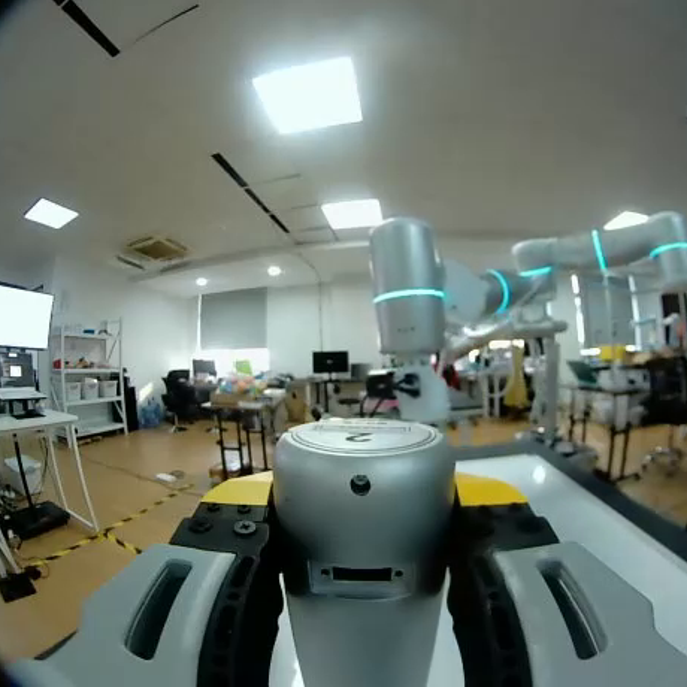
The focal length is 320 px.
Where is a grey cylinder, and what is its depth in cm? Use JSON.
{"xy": [403, 260], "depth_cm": 41.3}
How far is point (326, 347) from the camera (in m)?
4.972
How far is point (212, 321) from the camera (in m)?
5.180
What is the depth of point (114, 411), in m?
3.603
